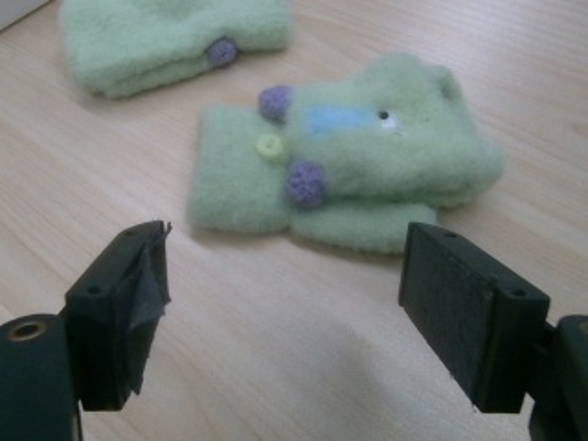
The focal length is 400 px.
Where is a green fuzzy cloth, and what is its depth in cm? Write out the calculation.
Pixel: (138, 41)
Endpoints: (67, 48), (282, 48)
Span in pixels = 282 - 67 = 215 px
Actual span: about 10.4 cm
Distance = focal length * actual span / span in pixels = 400 * 10.4 / 215 = 19.3 cm
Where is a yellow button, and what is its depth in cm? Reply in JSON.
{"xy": [271, 149], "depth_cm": 15.1}
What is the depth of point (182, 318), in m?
0.137
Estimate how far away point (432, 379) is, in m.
0.121
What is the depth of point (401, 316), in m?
0.131
